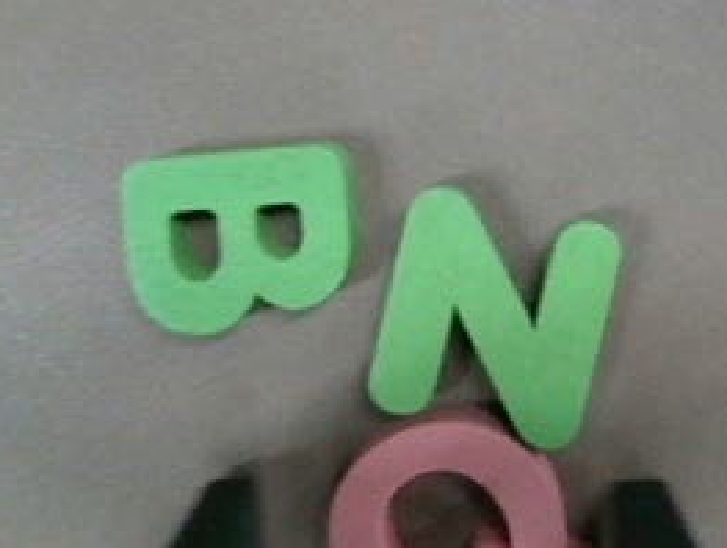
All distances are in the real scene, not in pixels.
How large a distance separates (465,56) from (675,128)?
31mm

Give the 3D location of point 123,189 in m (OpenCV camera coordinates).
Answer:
(-0.033, -0.012, 0.153)

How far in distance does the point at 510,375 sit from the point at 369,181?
34 millimetres

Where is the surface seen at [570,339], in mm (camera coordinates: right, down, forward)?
(28, 9, 146)

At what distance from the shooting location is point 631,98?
14.6cm

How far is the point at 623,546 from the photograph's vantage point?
0.143 m

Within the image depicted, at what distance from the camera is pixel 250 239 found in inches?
5.94

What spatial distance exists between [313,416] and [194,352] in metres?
0.020

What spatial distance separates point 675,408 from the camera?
0.500 ft

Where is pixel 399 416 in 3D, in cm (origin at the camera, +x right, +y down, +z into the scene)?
(0.6, 2.0, 16.0)

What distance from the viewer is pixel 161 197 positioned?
0.152 meters

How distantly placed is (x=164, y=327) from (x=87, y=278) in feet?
0.044

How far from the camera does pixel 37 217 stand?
0.164m

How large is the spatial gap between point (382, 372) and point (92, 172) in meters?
0.052

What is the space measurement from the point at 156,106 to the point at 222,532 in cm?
6.0

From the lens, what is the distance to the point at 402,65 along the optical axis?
0.151 metres

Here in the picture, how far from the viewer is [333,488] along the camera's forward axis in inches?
6.42

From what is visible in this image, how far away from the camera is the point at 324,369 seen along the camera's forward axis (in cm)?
16.0
